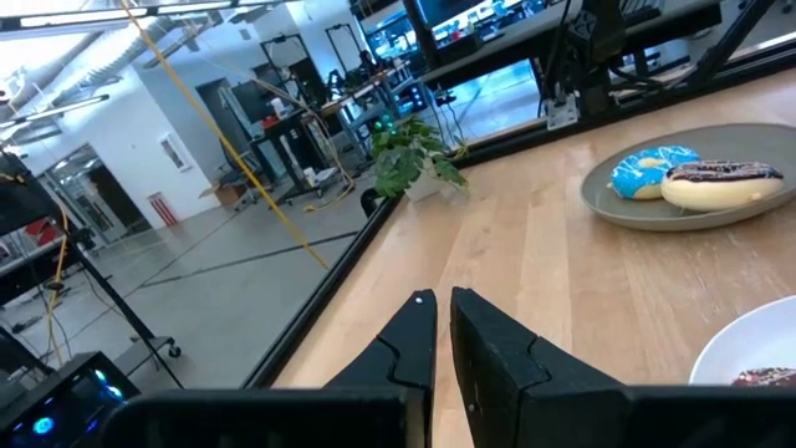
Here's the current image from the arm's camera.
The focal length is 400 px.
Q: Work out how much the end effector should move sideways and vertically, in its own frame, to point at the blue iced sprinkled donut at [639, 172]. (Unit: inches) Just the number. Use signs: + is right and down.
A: [9.3, 1.2]
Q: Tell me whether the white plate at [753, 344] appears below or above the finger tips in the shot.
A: below
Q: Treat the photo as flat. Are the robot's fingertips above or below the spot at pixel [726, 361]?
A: above
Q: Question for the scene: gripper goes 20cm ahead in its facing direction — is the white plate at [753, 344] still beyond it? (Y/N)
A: N
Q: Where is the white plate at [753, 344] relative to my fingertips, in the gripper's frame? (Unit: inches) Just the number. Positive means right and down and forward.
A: [7.6, 3.4, 3.9]
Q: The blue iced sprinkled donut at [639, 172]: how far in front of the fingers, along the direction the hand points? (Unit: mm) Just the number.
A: 313
